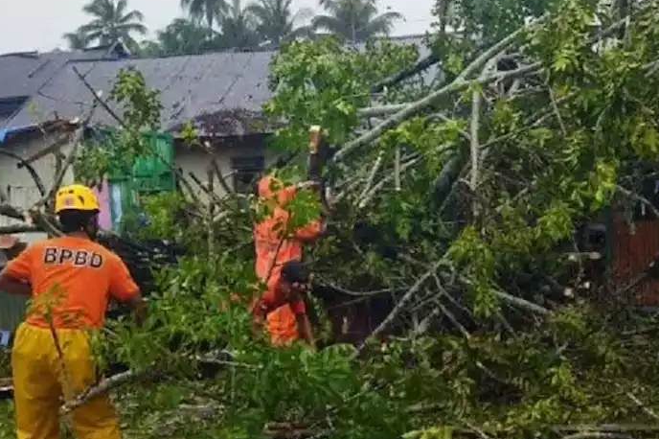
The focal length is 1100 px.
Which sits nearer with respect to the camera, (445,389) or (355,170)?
(445,389)

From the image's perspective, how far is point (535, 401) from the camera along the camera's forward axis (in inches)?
239

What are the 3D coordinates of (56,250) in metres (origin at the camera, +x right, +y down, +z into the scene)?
(-1.26, 0.14, 5.11)

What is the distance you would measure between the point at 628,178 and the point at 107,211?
7.26 m

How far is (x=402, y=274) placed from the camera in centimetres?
766

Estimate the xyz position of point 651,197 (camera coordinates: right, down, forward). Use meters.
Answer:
(2.82, -0.19, 9.61)

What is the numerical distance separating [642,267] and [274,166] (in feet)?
10.4

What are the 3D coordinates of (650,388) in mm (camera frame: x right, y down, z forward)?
(1907, 1002, 6464)

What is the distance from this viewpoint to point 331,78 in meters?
8.23

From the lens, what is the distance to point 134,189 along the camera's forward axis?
1044 centimetres

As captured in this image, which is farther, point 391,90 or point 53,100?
point 53,100

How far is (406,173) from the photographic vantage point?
779 cm

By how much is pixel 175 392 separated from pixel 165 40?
140ft

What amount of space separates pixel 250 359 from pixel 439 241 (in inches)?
114

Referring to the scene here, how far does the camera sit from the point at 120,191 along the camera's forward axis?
13.6m

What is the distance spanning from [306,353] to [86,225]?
121cm

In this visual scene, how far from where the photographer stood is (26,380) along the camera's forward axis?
196 inches

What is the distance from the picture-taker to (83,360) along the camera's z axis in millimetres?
4918

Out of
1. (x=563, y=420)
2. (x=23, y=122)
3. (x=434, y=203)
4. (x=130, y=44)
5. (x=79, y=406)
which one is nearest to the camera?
(x=79, y=406)

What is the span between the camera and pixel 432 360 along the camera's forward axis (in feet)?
21.2

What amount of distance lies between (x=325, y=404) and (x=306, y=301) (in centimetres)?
164

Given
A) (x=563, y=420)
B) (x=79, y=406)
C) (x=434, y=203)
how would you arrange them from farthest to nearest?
(x=434, y=203) > (x=563, y=420) > (x=79, y=406)

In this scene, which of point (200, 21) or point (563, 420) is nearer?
point (563, 420)
